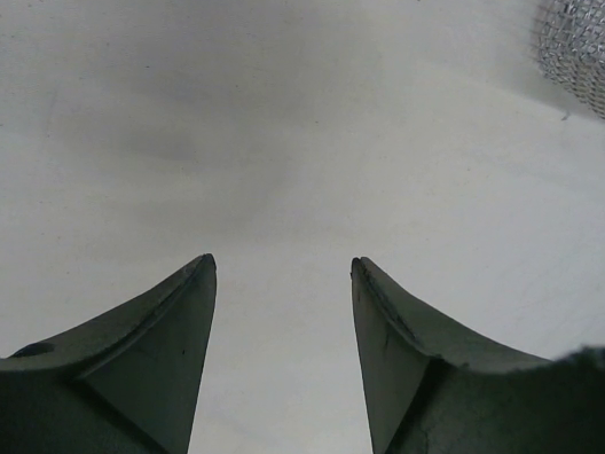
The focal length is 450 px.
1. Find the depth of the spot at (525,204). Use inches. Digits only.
10.0
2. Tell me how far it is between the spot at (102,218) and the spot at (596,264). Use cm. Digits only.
32.5
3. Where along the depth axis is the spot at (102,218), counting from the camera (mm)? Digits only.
181
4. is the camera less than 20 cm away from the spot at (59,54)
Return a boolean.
true
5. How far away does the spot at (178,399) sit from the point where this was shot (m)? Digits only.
0.105
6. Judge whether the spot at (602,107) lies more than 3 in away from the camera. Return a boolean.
true
